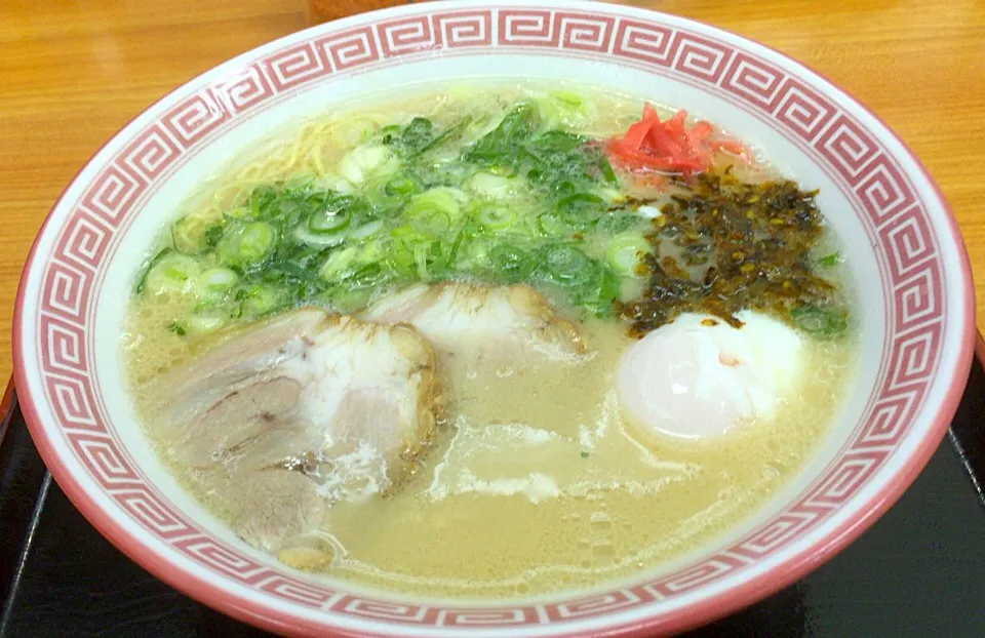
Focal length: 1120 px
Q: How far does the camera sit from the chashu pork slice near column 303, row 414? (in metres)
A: 0.250 metres.
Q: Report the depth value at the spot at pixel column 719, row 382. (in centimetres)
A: 24.6 centimetres.
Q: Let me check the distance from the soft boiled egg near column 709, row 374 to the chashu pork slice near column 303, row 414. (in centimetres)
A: 9.0 centimetres.
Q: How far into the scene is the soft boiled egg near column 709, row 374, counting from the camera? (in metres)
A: 0.246 metres.
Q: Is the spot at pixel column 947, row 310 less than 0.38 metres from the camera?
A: Yes.
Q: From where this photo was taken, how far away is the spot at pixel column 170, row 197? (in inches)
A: 11.9 inches.
